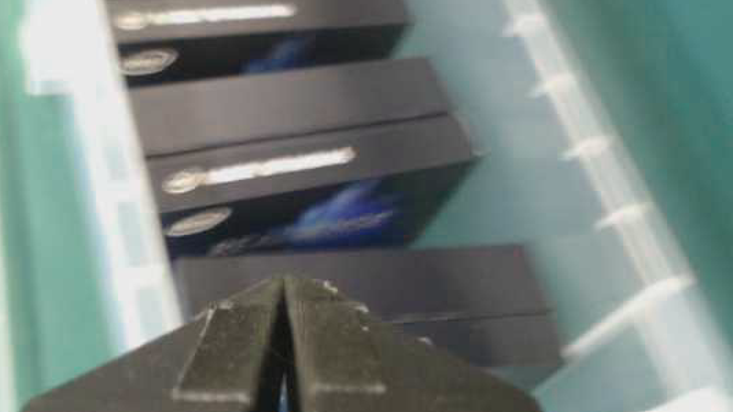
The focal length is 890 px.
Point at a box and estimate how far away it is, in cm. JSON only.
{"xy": [201, 7], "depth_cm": 38.0}
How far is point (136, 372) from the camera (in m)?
0.096
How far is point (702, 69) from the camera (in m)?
0.552
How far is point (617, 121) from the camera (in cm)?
54.4
